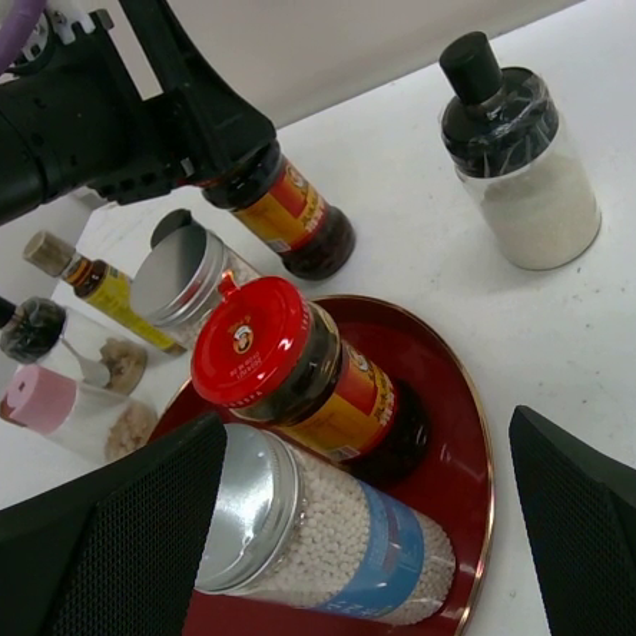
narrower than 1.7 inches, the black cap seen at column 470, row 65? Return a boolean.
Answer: True
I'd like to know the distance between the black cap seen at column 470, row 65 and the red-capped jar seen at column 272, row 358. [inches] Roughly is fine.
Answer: That's roughly 6 inches.
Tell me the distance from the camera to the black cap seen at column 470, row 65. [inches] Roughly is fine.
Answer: 10 inches from the camera.
